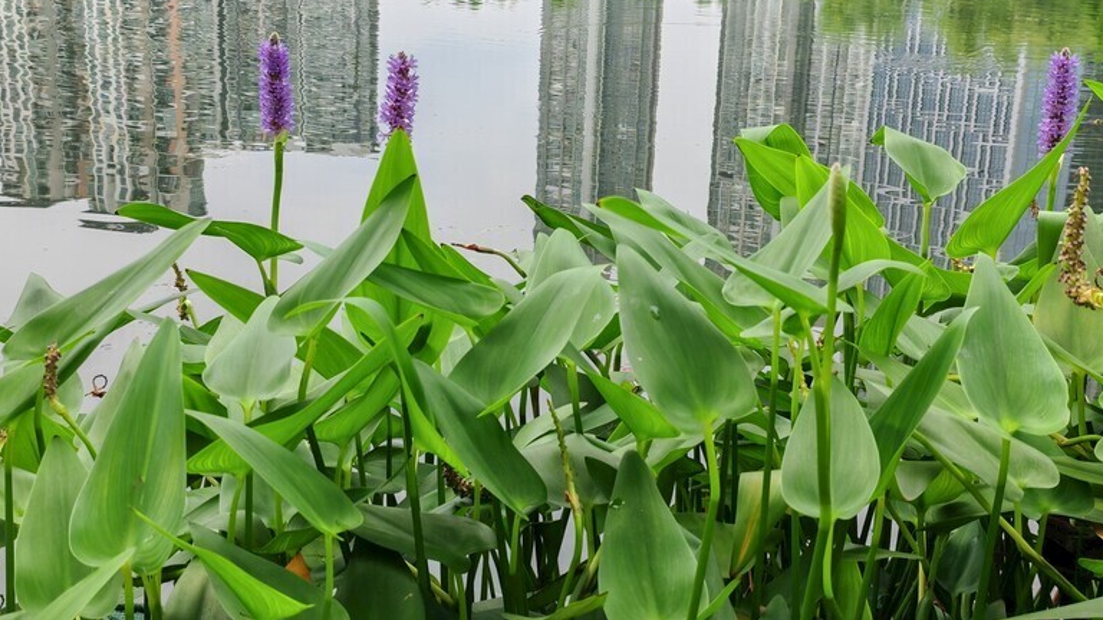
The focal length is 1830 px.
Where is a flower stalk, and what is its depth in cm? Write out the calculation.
Pixel: (275, 121)
Opposite edges: (275, 33), (277, 283)
Apparent size = sqrt((277 - 275)^2 + (283 - 33)^2) = 250 px
Real size ≈ 20.2 cm
Depth = focal length * real size / apparent size = 1830 * 20.2 / 250 = 147.9 cm
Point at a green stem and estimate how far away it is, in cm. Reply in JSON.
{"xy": [705, 543], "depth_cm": 118.0}
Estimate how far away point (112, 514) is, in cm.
117.9
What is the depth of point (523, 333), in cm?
123.2
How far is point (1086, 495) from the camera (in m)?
1.276
